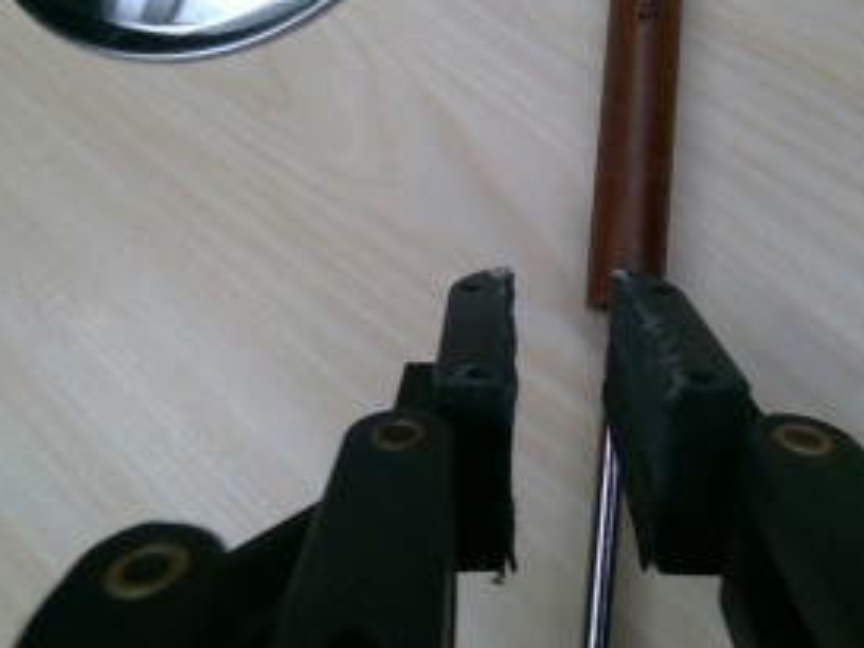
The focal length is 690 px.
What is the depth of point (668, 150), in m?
0.164
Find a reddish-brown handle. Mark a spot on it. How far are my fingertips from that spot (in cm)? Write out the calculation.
Where the fingertips would meet: pixel (545, 313), depth ~ 11.2 cm
Reddish-brown handle: pixel (630, 214), depth ~ 15.9 cm
Ahead = object depth - fingertip depth = 15.9 - 11.2 = 4.7 cm
Right of the fingertips ~ 2.3 cm
Down from the fingertips ~ -2.0 cm
Total distance = sqrt(ahead**2 + right**2 + down**2) = sqrt(4.7**2 + 2.3**2 + (-2.0)**2) = 5.6 cm
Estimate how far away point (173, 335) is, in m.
0.177
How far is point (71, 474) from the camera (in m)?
0.173
